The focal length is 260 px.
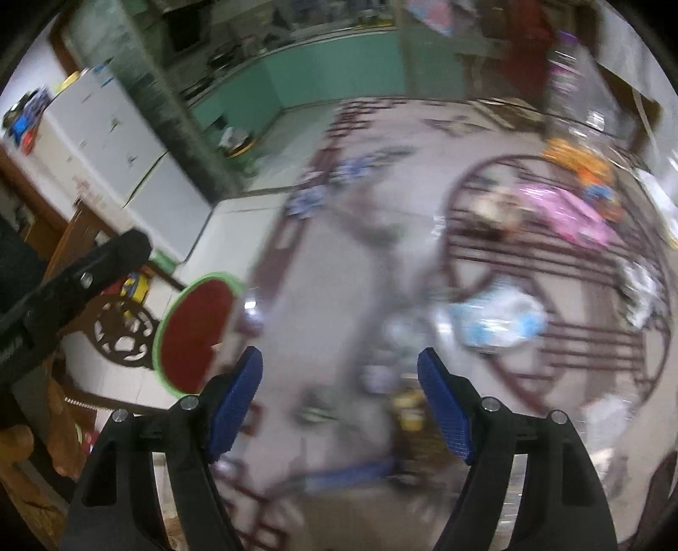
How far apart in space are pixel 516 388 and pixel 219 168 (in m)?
1.879

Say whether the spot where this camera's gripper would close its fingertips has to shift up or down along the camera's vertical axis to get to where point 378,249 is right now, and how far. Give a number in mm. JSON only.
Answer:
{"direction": "up", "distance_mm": 80}

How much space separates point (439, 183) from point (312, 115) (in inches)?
91.49

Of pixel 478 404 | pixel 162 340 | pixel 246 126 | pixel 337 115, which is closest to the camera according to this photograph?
pixel 478 404

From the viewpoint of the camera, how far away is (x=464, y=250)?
27.7 cm

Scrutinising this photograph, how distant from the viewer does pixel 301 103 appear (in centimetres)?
222.9

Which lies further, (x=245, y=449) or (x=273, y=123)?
(x=273, y=123)

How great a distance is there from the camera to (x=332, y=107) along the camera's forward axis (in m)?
2.096

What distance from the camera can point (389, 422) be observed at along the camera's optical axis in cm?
21.4

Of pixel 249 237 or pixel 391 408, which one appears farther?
pixel 249 237

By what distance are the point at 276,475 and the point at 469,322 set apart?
0.806ft

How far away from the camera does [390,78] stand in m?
1.790

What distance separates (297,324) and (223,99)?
2.131 m

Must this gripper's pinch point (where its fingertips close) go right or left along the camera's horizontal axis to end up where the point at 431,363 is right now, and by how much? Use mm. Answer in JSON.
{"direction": "right", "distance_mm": 38}

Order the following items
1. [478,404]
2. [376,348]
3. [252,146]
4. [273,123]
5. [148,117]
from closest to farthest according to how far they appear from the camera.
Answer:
[478,404], [376,348], [148,117], [252,146], [273,123]

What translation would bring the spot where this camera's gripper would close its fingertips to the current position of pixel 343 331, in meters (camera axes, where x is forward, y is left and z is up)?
(0.140, -0.002, -0.011)

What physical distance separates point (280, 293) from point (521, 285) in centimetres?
28.3

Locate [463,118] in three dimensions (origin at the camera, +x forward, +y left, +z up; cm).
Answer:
(41.0, -25.4, 34.4)

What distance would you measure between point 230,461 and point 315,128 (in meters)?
2.309

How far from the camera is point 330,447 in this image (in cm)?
21.4

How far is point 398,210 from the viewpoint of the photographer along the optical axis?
32.8 centimetres

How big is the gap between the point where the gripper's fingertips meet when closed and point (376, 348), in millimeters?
130

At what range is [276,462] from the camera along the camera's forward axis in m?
0.216

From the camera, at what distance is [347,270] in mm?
302

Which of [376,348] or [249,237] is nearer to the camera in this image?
[376,348]

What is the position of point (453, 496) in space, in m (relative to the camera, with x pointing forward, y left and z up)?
(0.163, -0.104, -0.193)

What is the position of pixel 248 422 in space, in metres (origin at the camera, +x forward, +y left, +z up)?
(0.243, 0.099, -0.148)
